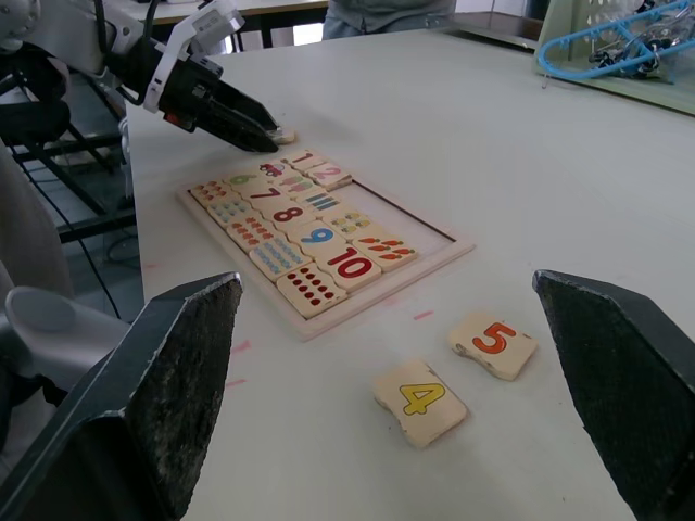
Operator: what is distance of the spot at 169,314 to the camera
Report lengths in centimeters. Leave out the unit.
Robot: 7.0
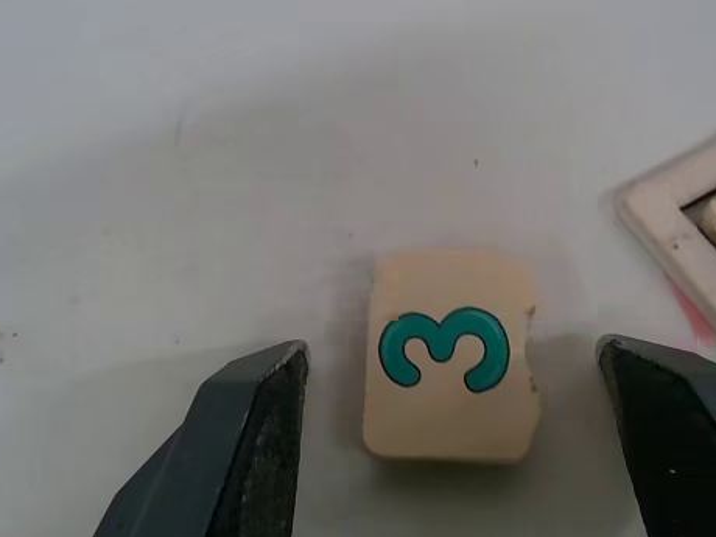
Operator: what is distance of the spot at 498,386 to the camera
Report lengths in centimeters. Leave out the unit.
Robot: 9.6
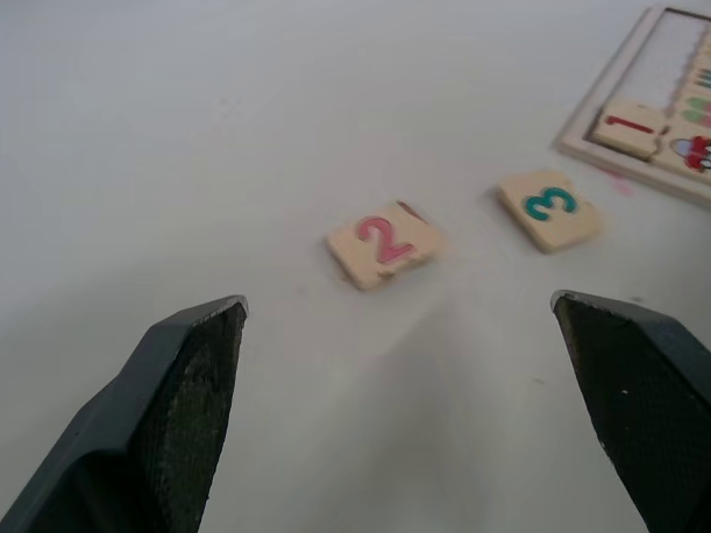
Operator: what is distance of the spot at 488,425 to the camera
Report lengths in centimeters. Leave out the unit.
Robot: 12.1
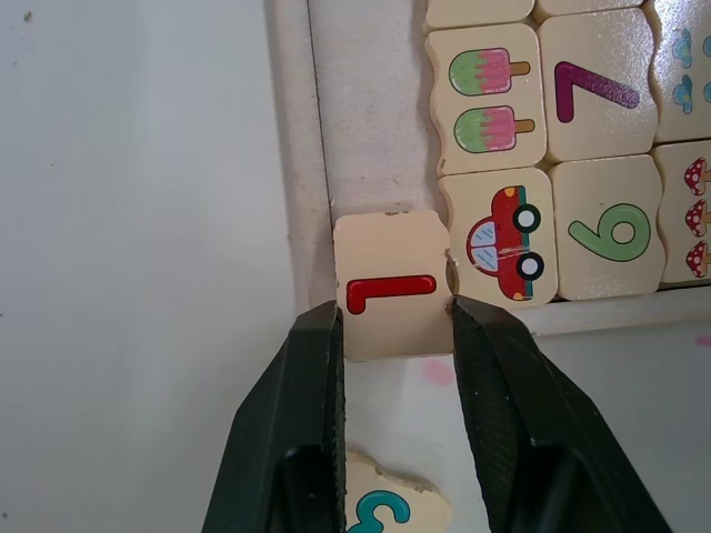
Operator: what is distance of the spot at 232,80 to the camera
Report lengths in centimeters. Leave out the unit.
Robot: 11.0
